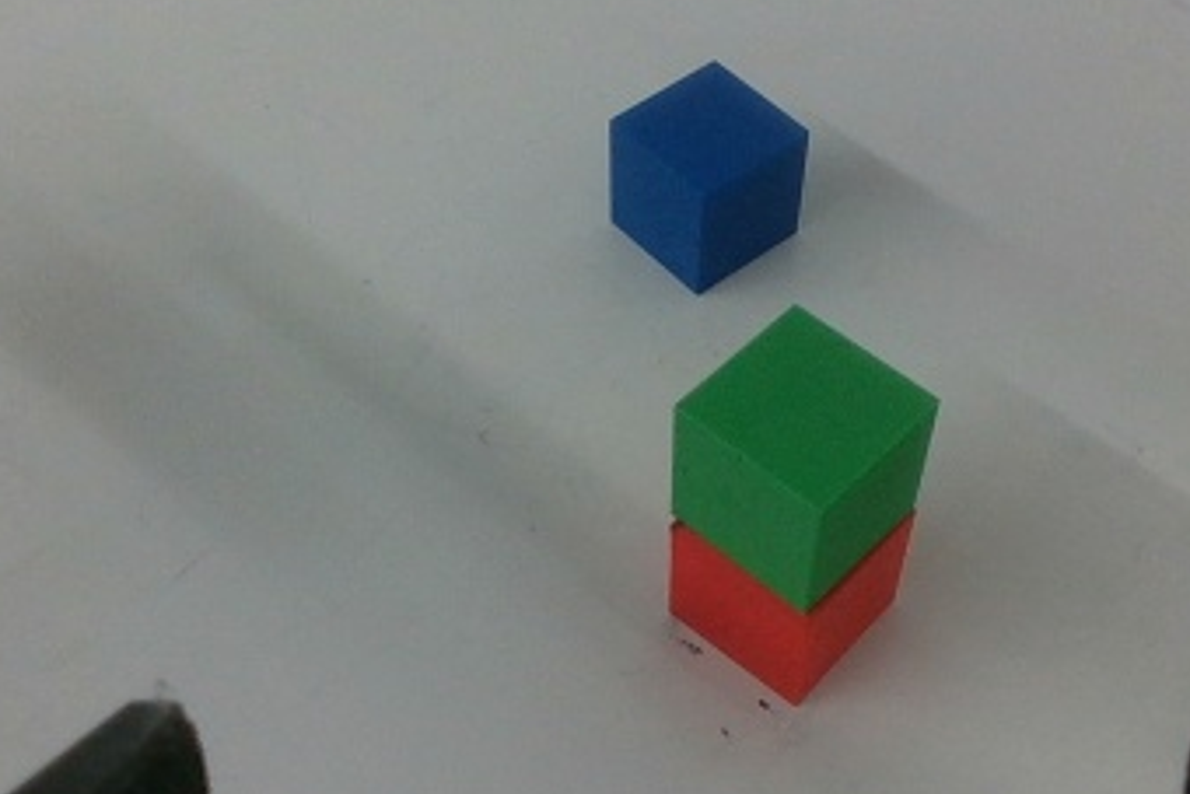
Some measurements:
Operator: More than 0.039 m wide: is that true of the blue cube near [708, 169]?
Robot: Yes
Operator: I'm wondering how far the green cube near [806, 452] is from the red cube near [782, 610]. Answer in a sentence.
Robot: The distance separating the red cube near [782, 610] and the green cube near [806, 452] is roughly 6.1 cm.
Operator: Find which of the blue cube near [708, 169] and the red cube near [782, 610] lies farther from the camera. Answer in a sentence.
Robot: Of the two, the blue cube near [708, 169] and the red cube near [782, 610], the farther is the blue cube.
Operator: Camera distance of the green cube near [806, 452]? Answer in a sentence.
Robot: The green cube near [806, 452] is at a depth of 39.9 cm.
